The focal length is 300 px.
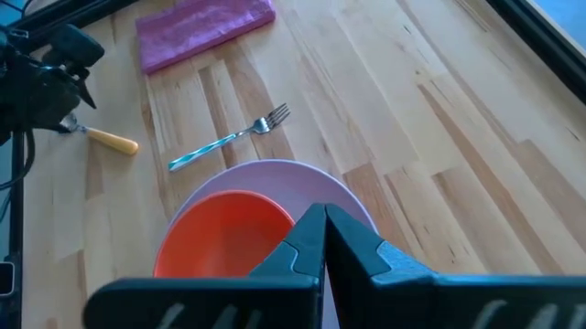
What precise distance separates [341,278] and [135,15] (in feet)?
2.126

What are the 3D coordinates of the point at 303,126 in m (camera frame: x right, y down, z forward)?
(0.008, -0.053, 0.397)

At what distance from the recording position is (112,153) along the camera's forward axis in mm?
450

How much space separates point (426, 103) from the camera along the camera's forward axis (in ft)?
1.223

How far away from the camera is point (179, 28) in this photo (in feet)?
1.641

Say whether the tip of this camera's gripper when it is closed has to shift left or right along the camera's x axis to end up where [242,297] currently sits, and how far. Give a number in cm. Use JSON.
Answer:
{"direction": "left", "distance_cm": 1.7}

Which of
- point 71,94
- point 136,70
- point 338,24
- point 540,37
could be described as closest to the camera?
point 71,94

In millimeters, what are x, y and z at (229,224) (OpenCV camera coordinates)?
(-75, 64, 327)

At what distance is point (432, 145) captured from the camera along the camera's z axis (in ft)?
1.157

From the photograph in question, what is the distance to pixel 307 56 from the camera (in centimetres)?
43.7

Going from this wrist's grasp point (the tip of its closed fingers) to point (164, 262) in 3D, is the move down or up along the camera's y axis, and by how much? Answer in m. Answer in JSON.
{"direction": "down", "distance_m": 0.074}

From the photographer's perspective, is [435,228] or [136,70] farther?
[136,70]

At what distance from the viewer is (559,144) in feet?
1.060

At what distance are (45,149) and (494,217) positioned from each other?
64.9cm

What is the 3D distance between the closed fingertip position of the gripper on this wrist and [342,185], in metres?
0.225

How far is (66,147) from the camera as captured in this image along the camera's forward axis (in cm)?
47.3

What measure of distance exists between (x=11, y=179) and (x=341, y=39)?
1.834ft

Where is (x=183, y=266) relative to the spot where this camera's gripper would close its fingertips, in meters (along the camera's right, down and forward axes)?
(-0.127, 0.084, 0.194)

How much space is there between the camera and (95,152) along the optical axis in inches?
18.00

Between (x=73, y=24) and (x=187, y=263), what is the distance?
21.95 inches

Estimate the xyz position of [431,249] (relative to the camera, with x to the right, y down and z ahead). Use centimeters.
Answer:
(14.2, 8.9, 31.4)

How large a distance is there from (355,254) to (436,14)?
17.93 inches

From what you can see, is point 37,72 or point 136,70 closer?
point 37,72

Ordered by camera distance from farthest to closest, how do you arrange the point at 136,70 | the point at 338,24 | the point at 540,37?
1. the point at 136,70
2. the point at 338,24
3. the point at 540,37

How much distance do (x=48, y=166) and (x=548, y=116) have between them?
2.277 ft

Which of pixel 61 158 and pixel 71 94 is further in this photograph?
pixel 61 158

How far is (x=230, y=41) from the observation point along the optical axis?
1.572 feet
